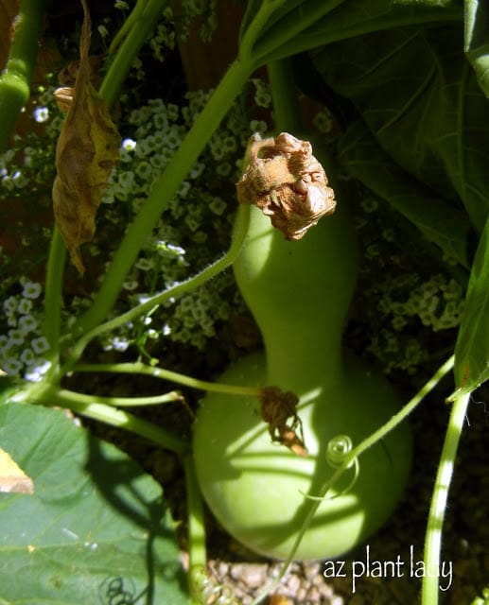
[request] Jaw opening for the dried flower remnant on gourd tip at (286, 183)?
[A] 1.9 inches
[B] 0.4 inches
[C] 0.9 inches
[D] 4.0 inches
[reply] [A]
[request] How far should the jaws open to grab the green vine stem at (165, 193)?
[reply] 0.5 inches.
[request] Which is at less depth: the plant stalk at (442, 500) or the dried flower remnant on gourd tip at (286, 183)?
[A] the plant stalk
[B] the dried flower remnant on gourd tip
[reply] [B]
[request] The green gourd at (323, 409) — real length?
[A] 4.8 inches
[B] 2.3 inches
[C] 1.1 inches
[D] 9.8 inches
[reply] [D]
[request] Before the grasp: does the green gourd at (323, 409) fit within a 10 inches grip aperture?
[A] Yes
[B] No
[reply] [A]
